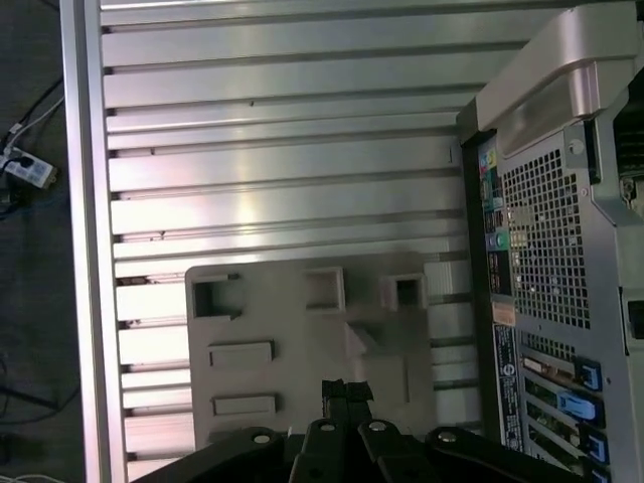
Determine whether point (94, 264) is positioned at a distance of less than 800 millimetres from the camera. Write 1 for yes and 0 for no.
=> 1
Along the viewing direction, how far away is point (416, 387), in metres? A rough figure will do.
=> 0.36 metres from the camera.
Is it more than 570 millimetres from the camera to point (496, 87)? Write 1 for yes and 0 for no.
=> 0
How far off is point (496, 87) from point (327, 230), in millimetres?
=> Straight line: 178 millimetres.
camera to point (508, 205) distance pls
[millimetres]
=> Approximately 313 millimetres.
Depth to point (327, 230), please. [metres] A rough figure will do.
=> 0.37 metres, roughly.
